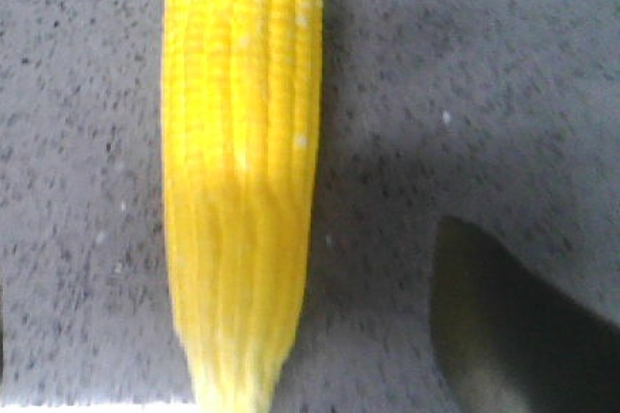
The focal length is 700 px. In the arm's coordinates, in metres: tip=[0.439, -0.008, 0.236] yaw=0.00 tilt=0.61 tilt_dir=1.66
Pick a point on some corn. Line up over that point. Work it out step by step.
Corn: pixel (241, 68)
Going straight down, the gripper lands at: (242, 292)
Offset right in the image ≈ 0.002 m
Offset up in the image ≈ 0.063 m
Image right, in the arm's axes = (cos(yaw), sin(yaw)) = (cos(0.00), sin(0.00)) = (1.000, 0.000)
Image up, in the arm's axes = (-sin(yaw), cos(yaw)) = (0.000, 1.000)
Move = offset right × image right + offset up × image up = 0.002 × (1.000, 0.000) + 0.063 × (0.000, 1.000) = (0.002, 0.063) m
Goal = tip + move = (0.439, -0.008) + (0.002, 0.063) = (0.441, 0.055) m
Length of the move = √(0.002² + 0.063²) = 0.063 m
Already lined up (within 0.02 m)? 0.063 ≥ 0.02, so no
